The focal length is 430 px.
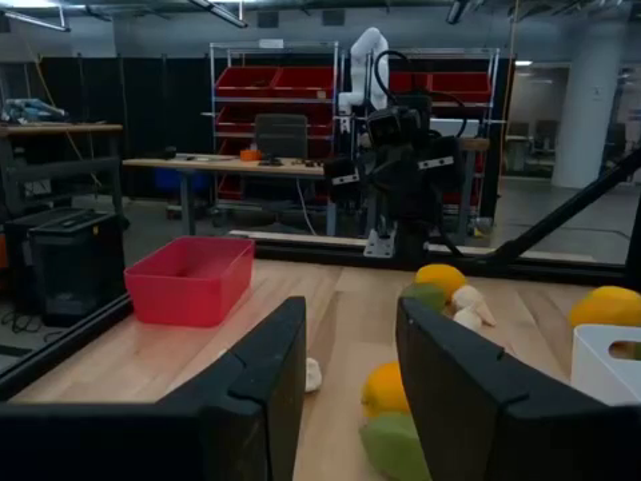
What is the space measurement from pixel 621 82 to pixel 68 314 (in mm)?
5354

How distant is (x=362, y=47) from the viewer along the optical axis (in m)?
2.58

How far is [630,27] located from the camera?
4354 mm

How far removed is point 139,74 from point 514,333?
4751 mm

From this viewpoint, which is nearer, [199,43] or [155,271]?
[155,271]

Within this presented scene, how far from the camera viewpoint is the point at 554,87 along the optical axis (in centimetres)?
451.6

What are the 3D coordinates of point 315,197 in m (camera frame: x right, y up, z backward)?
(-0.041, 0.370, -3.700)

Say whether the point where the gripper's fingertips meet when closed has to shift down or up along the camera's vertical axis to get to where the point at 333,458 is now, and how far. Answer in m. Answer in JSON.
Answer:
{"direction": "down", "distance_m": 0.148}

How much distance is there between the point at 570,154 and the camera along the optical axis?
179.84 inches

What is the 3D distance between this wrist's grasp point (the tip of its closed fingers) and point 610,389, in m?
0.29

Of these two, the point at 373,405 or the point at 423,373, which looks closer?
the point at 423,373

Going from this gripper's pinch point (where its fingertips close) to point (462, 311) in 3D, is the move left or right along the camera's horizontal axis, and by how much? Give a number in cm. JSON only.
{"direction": "right", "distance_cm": 16.8}

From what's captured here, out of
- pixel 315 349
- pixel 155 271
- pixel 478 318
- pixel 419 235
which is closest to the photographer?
pixel 315 349

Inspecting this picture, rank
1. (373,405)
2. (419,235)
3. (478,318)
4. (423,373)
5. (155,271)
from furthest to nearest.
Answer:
(419,235), (155,271), (478,318), (373,405), (423,373)

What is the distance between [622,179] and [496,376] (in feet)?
2.42

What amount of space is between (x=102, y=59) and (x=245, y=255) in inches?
186.55

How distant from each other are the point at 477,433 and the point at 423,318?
0.096 feet

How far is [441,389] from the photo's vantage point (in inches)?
3.11

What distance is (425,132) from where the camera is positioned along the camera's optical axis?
0.62m

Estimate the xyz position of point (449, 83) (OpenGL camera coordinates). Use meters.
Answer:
(1.225, 1.494, -4.124)

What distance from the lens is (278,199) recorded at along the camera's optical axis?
381.9 centimetres

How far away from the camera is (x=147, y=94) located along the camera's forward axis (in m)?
4.41

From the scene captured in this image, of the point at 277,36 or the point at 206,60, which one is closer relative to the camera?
the point at 206,60

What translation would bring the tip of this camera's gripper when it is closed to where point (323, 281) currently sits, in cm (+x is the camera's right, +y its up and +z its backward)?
(-0.4, -4.5, -58.7)

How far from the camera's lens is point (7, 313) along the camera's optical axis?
2435 millimetres

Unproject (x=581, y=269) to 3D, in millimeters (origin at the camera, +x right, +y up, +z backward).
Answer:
(440, -48, -727)

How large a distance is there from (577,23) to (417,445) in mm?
5373
